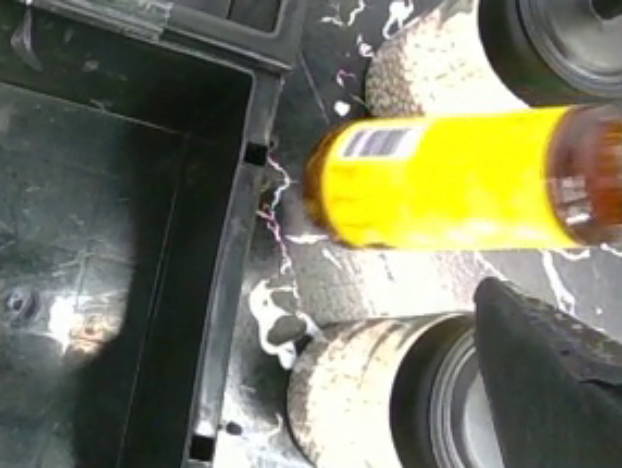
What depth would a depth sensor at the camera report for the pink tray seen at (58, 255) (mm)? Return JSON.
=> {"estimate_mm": null}
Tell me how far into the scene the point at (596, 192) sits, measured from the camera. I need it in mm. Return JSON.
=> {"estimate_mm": 209}
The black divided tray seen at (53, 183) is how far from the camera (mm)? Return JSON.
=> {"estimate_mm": 310}
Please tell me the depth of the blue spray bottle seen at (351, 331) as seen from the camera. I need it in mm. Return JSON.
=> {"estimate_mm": null}
